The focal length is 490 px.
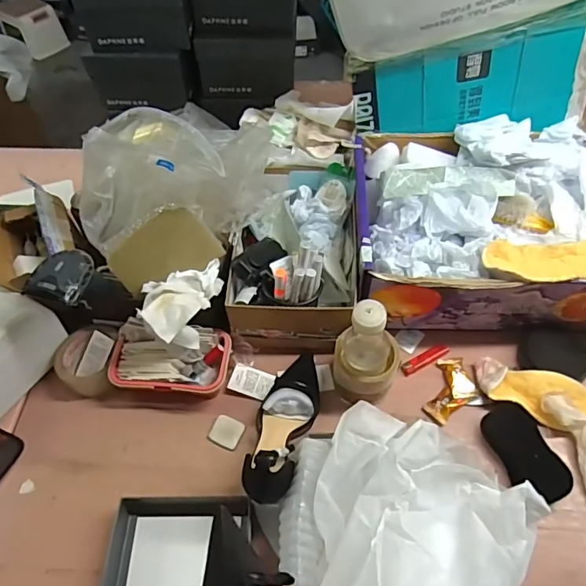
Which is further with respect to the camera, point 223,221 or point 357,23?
point 223,221

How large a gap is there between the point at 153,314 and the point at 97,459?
0.224 meters

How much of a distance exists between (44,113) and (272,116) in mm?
1374

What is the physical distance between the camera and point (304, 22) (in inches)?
94.22

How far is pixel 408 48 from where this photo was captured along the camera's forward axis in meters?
0.701

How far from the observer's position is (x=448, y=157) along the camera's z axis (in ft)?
2.602

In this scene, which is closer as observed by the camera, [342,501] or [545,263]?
[342,501]

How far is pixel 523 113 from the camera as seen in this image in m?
0.783

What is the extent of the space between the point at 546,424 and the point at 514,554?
269mm

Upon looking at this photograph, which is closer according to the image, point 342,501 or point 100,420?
point 342,501

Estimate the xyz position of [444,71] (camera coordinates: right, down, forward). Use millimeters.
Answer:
(230, -335, 739)

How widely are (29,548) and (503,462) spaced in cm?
61.3

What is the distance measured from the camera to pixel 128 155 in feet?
2.111

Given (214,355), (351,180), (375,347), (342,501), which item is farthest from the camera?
(351,180)

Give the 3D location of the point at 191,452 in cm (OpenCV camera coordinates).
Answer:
(-14.2, 22.4, 68.3)

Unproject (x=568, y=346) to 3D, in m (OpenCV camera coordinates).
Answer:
(0.395, 0.077, 0.701)

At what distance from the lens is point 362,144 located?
0.818 metres

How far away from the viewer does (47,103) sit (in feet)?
5.968

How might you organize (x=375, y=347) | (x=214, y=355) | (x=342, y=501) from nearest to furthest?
(x=342, y=501) < (x=375, y=347) < (x=214, y=355)

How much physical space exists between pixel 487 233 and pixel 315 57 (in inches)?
83.33

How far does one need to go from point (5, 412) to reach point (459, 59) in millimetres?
833

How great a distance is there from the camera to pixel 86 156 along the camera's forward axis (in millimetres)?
639

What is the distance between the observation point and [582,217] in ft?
2.237
